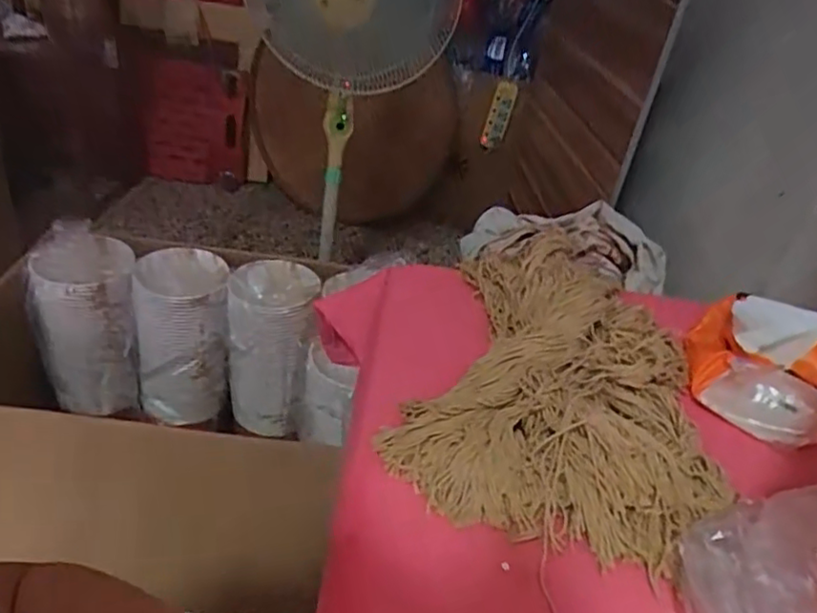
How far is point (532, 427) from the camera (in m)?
0.504
